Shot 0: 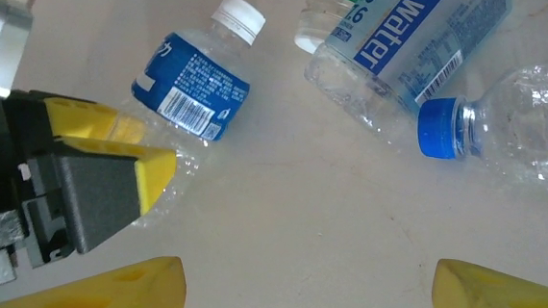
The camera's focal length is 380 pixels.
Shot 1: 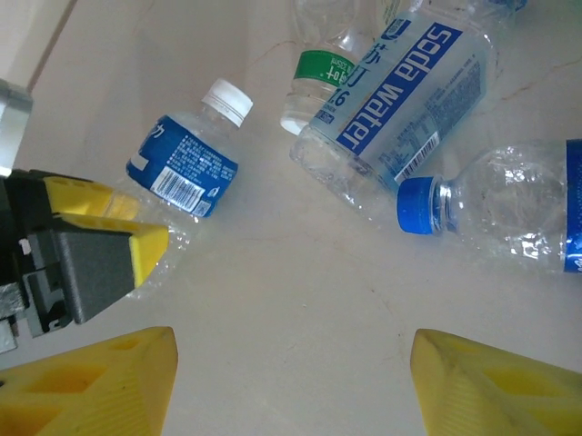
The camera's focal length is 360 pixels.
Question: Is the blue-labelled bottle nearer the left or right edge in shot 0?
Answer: right

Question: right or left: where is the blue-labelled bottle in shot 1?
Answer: right

